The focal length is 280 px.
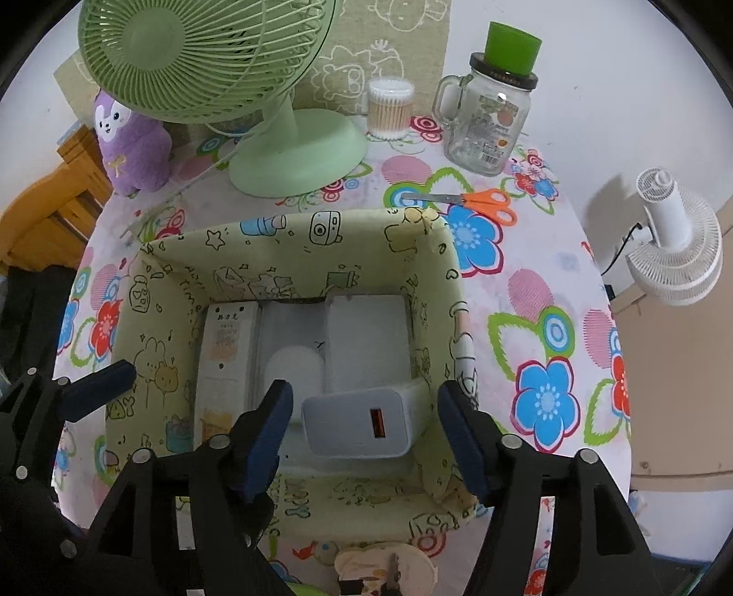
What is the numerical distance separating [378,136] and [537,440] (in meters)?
0.39

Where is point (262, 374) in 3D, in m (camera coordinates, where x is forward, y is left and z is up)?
(0.198, 0.077, -0.046)

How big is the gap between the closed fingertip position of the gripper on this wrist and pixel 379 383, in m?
0.05

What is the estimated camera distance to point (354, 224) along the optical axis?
5.72 inches

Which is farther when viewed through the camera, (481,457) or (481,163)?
(481,163)

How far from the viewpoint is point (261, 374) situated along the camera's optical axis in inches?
7.82

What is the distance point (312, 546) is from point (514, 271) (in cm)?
30.2

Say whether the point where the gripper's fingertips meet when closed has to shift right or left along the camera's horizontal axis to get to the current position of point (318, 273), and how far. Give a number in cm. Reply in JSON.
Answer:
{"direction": "left", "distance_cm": 3.1}

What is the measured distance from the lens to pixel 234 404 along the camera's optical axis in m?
0.17

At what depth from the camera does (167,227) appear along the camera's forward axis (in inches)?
10.79

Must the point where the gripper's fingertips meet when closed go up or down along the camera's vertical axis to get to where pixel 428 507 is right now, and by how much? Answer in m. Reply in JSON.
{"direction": "down", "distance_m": 0.050}

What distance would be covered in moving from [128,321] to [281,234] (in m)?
0.11

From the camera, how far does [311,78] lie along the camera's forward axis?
0.29 m

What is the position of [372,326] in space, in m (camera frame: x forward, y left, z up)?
(0.187, -0.005, -0.008)

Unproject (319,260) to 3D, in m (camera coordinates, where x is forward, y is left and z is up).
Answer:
(0.168, 0.027, 0.033)

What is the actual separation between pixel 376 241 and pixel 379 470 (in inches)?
6.01

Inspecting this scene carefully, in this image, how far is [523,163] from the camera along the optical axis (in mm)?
311

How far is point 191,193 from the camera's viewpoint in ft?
0.96

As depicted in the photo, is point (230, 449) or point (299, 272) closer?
point (230, 449)

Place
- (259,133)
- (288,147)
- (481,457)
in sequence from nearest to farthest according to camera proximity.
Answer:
(481,457) < (259,133) < (288,147)

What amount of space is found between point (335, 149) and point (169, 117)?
18.9 cm

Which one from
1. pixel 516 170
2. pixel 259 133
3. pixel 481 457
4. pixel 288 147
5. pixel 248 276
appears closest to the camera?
pixel 481 457

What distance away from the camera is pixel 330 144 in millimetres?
285

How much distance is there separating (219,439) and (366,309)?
0.13m

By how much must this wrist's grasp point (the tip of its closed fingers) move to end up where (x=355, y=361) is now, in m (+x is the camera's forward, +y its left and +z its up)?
(0.050, 0.007, 0.006)

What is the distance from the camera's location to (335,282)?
19.1cm

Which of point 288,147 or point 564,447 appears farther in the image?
point 288,147
